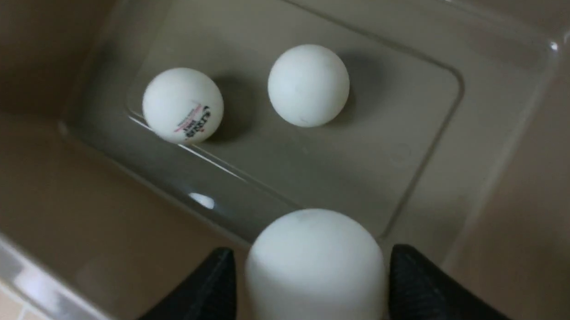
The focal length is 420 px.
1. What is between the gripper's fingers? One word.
Ball
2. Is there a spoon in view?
No, there is no spoon in view.
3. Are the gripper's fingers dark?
Yes, the gripper's fingers are dark.
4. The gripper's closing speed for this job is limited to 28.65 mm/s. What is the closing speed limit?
The closing speed limit is 28.65 mm/s.
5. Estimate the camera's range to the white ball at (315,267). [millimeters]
101
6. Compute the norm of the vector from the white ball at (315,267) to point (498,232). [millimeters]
116
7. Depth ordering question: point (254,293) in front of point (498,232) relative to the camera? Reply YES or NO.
YES
